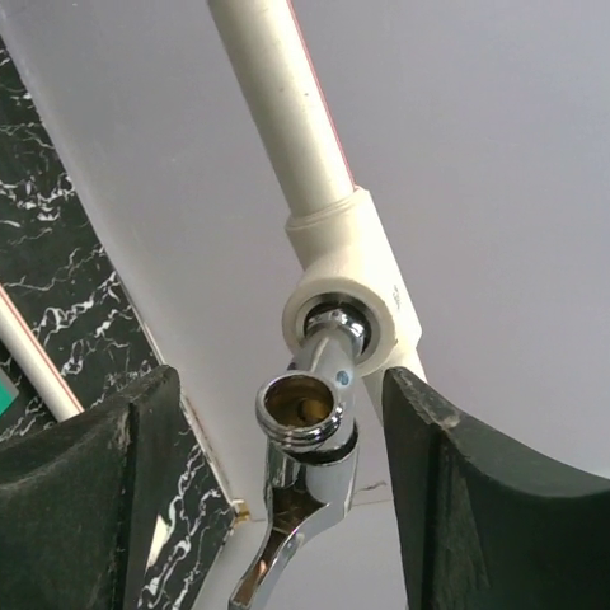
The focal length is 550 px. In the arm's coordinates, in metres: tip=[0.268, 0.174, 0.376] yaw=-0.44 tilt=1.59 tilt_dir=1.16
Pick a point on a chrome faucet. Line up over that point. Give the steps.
Chrome faucet: pixel (304, 400)
Spot straight below the gripper: (278, 375)
Error right in the picture ≈ -0.003 m
Error up in the picture ≈ -0.012 m
Picture right, in the arm's axes = (cos(yaw), sin(yaw)) = (cos(-0.44), sin(-0.44)) = (0.905, -0.426)
Picture up, in the arm's axes = (-sin(yaw), cos(yaw)) = (0.426, 0.905)
Move = error right · picture right + error up · picture up = -0.003 · (0.905, -0.426) + (-0.012) · (0.426, 0.905) = (-0.008, -0.010) m
Target = tip + move = (0.268, 0.174) + (-0.008, -0.010) = (0.260, 0.164) m
Distance to move = √((-0.008)² + (-0.010)²) = 0.013 m
Already lined up (within 0.02 m)? 0.013 < 0.02, so yes
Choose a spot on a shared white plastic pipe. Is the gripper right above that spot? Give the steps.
Shared white plastic pipe: pixel (338, 238)
Spot straight below the gripper: (278, 375)
Error right in the picture ≈ 0.009 m
Error up in the picture ≈ 0.058 m
Picture right, in the arm's axes = (cos(yaw), sin(yaw)) = (cos(-0.44), sin(-0.44)) = (0.905, -0.426)
Picture up, in the arm's axes = (-sin(yaw), cos(yaw)) = (0.426, 0.905)
Move = error right · picture right + error up · picture up = 0.009 · (0.905, -0.426) + 0.058 · (0.426, 0.905) = (0.033, 0.049) m
Target = tip + move = (0.268, 0.174) + (0.033, 0.049) = (0.301, 0.223) m
Distance to move = √(0.033² + 0.049²) = 0.059 m
Lined up (within 0.02 m)? 0.059 ≥ 0.02, so no
